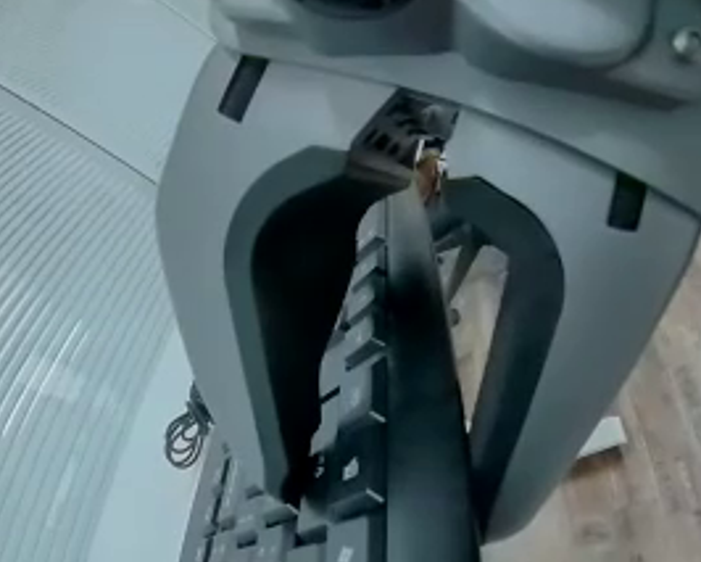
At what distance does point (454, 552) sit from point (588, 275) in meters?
0.066

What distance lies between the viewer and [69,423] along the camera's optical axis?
524 mm

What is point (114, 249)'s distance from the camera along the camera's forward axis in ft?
2.483

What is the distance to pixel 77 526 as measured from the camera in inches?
17.30

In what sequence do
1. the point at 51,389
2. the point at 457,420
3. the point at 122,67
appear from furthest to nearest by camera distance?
1. the point at 122,67
2. the point at 51,389
3. the point at 457,420

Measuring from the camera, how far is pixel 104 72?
39.56 inches

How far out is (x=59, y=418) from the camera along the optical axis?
51.8 centimetres

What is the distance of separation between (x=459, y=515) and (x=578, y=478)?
0.839 meters

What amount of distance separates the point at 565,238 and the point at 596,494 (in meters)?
0.818

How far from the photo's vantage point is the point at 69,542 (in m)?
0.418

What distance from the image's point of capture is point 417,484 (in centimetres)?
7.0

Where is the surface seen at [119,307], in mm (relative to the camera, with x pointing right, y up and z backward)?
(-430, -30, -698)

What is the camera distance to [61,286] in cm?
64.2

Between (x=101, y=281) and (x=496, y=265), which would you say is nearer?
(x=101, y=281)

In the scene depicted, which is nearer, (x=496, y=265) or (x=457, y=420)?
(x=457, y=420)

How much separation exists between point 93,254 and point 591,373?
84.2cm

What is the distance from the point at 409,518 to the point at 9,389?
2.262 ft

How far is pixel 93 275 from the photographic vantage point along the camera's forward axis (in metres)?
0.696

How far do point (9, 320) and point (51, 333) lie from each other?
0.073 metres

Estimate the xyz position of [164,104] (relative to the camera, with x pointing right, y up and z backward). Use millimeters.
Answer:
(-515, 521, -1101)

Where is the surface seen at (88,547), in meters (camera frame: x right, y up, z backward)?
(-0.396, -0.358, -0.430)

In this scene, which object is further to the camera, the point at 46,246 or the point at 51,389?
the point at 46,246

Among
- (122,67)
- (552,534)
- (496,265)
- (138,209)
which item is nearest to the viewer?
(552,534)
